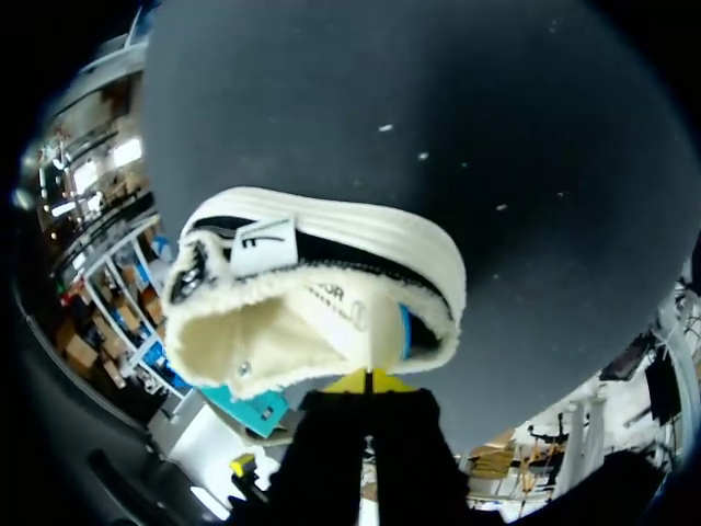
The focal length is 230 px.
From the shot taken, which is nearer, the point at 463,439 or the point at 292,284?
the point at 292,284

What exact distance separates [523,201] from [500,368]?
0.13m

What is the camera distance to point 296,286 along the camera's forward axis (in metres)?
0.09

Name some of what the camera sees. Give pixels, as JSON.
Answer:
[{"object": "printed white insole", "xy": [341, 312]}]

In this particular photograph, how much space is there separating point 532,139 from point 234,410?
2.048ft

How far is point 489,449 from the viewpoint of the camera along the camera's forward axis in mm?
1295

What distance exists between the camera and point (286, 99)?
0.10 m

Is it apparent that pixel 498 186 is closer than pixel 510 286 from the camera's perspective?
Yes

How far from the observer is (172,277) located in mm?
106

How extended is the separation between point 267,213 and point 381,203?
2.63 inches

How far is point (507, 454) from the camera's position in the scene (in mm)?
1677

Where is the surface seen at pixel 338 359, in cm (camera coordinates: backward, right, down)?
(-12.2, -1.5, 4.4)

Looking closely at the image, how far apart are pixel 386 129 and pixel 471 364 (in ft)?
0.56

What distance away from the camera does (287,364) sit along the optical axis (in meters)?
0.13

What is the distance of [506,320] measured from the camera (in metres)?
0.12

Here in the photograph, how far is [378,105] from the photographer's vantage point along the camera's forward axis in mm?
86

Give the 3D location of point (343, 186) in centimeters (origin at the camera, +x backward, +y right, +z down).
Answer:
(-12.2, -1.3, -5.3)

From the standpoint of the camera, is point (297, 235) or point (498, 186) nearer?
point (498, 186)
